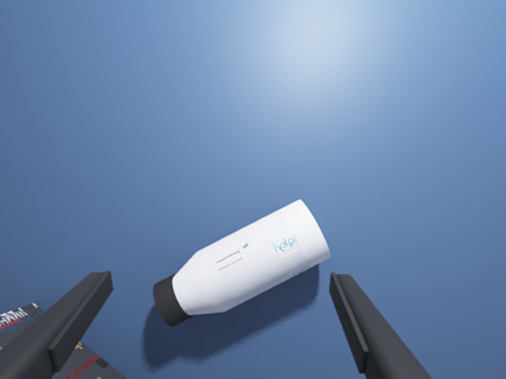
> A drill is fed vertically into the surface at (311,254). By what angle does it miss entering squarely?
35 deg.
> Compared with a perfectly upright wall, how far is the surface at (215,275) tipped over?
80 deg.
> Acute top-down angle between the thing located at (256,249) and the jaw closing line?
28 deg.
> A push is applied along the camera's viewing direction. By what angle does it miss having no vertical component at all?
85 deg.
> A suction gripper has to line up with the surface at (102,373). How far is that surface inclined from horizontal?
90 deg.
